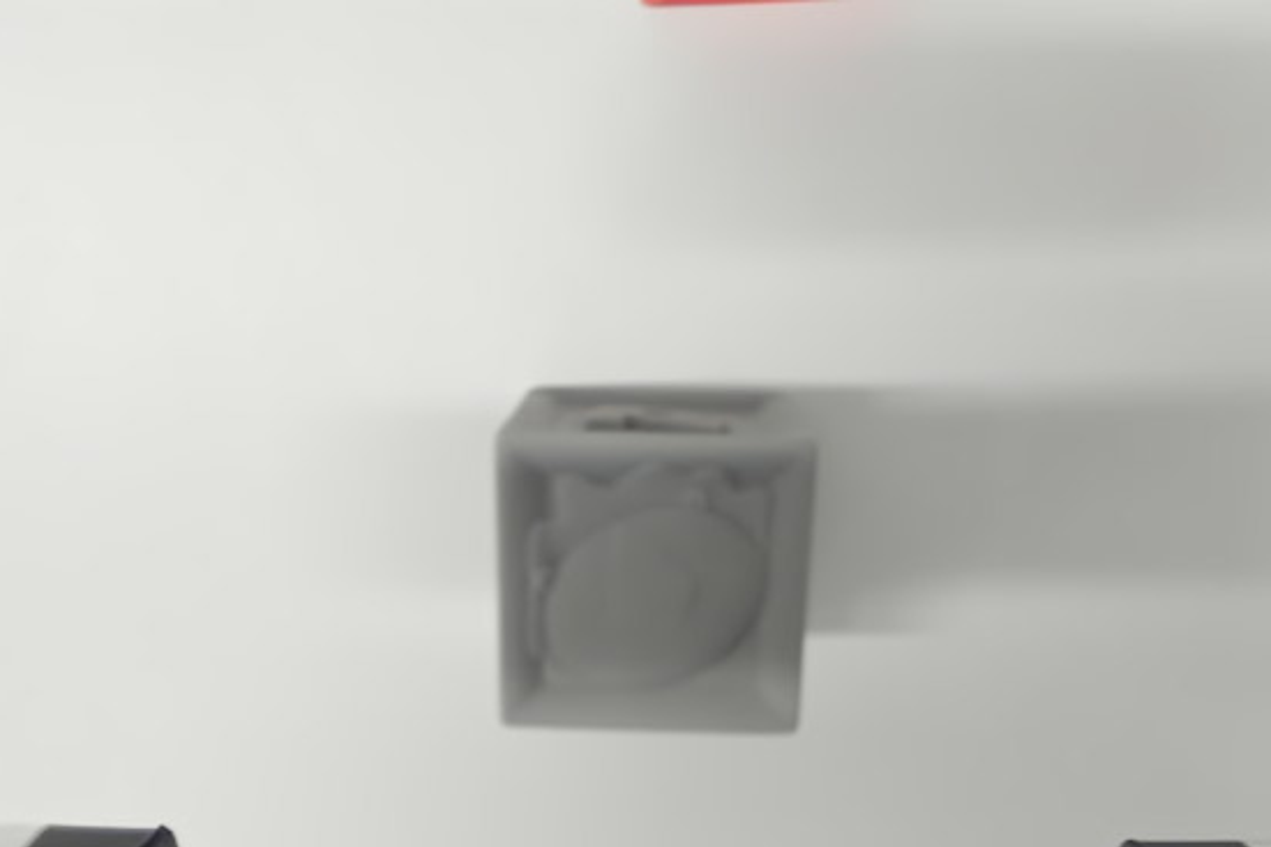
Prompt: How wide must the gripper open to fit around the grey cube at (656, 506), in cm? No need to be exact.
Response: About 5 centimetres.

